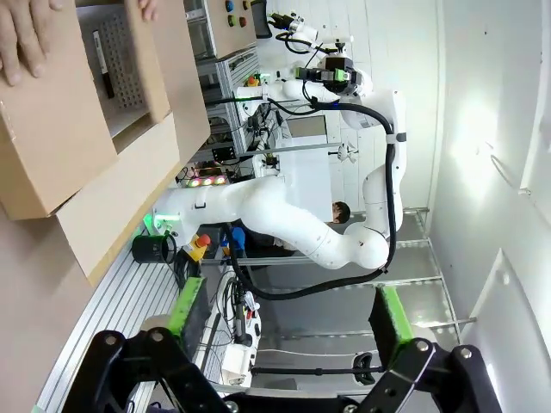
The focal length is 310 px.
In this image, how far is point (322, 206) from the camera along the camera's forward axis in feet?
6.826

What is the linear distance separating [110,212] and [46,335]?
0.215 m

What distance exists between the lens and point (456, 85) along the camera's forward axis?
256.9 cm

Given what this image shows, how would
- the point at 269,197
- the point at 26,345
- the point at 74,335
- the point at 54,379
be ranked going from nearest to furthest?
the point at 26,345 < the point at 54,379 < the point at 74,335 < the point at 269,197

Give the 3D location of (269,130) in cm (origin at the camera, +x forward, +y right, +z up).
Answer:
(239.1, -5.3, 63.1)

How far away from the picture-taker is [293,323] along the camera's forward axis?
2.990m

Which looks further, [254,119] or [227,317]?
[254,119]

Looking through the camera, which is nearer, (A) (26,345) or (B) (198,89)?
(A) (26,345)

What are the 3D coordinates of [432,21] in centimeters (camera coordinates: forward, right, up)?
(252.6, 162.6, 197.0)

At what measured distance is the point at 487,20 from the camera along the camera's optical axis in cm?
168.9

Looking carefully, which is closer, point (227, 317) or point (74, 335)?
point (74, 335)

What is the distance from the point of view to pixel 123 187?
0.425 m

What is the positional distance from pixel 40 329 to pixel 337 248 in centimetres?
70.6

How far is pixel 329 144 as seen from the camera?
1.917 m

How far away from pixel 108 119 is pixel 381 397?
0.597m

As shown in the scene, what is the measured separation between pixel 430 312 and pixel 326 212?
180.8 centimetres

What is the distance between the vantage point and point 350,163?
142.02 inches

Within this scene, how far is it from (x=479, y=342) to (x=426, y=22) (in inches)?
126.17

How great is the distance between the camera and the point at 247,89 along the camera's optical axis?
1825 millimetres

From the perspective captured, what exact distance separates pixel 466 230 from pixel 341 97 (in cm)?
262.5

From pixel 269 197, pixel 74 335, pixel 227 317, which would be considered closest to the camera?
pixel 74 335

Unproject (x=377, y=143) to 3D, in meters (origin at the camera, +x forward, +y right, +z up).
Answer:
(3.418, 1.172, 0.780)

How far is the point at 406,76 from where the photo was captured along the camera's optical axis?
2.937m
